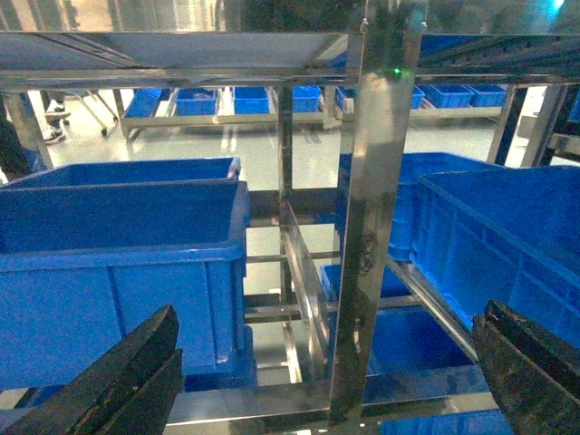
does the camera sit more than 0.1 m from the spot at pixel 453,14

Yes

